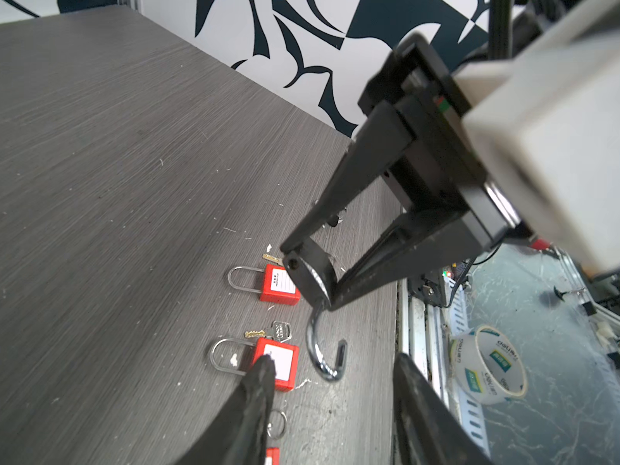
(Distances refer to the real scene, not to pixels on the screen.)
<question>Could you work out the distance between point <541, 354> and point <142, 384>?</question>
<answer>They're about 600 mm apart.</answer>
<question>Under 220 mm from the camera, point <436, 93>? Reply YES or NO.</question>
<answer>YES</answer>
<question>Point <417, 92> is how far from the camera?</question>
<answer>Roughly 100 mm.</answer>
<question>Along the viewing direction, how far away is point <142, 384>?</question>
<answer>Maybe 246 mm.</answer>
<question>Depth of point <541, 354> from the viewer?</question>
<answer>I'd say 441 mm.</answer>
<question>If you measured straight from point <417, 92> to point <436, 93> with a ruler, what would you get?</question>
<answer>~9 mm</answer>
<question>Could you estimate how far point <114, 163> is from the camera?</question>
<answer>Around 357 mm.</answer>
